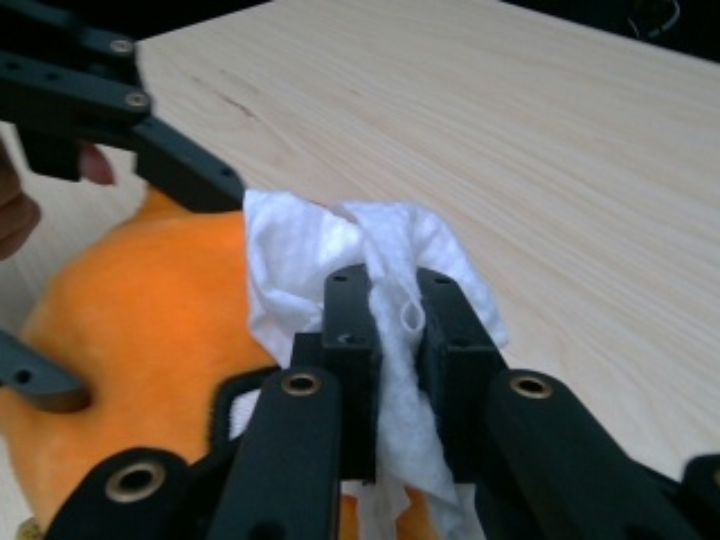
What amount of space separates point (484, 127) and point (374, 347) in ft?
1.023

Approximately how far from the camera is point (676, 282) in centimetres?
25.0

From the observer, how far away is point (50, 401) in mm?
92

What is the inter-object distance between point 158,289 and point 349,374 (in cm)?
6.3

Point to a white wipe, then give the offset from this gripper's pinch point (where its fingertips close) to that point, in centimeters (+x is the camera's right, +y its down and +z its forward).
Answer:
[311, 259], offset (-1.4, -1.1, -0.3)

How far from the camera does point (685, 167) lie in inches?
12.58

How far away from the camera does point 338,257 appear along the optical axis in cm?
11.0

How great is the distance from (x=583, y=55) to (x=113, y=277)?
0.453 m

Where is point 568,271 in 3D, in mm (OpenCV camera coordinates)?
(107, 1, 256)

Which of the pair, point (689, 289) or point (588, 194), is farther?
point (588, 194)

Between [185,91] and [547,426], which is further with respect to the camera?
[185,91]

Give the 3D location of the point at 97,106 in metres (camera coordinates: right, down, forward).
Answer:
(-0.077, -0.048, 0.139)

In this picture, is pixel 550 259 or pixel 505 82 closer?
pixel 550 259

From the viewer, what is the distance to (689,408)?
20.3cm

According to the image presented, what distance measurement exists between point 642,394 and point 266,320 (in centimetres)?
17.5

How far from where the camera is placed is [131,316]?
0.361 ft

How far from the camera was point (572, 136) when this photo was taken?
1.133 feet

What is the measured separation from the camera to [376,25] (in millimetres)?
486
